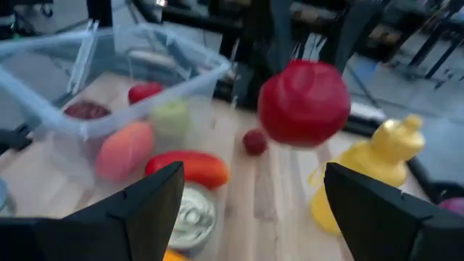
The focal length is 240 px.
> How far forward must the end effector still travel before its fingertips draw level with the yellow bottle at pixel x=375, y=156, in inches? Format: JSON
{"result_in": 6.3}
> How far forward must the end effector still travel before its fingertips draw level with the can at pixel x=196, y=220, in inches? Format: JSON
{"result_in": 5.1}
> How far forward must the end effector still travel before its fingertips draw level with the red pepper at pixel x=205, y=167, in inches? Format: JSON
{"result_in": 7.8}
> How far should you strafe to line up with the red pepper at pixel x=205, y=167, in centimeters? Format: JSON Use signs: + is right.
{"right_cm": -4.8}
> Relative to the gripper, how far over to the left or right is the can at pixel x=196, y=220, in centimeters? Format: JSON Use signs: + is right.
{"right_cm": -5.3}
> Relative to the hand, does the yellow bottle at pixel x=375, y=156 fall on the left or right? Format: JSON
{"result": "right"}
